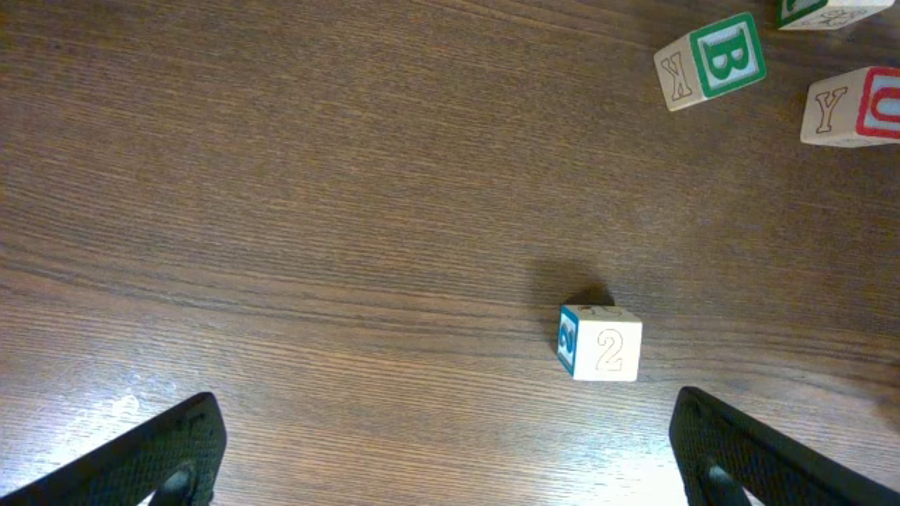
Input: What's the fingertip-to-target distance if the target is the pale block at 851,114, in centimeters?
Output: approx. 23.7 cm
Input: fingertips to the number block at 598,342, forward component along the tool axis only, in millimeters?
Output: approx. 101 mm
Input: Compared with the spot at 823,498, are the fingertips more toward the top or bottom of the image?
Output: top
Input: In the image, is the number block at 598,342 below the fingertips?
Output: no
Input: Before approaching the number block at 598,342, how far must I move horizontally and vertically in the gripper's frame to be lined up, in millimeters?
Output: 69 mm right / 57 mm down
